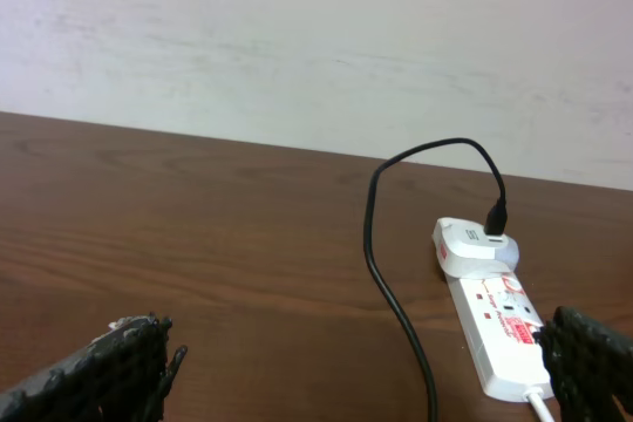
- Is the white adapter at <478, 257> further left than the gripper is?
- No
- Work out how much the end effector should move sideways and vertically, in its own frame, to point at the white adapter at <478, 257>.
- Right: 11.7cm; down: 10.8cm
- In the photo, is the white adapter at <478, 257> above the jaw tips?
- Yes
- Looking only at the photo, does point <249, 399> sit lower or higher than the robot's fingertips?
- Lower
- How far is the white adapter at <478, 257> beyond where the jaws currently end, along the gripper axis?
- 21.9cm
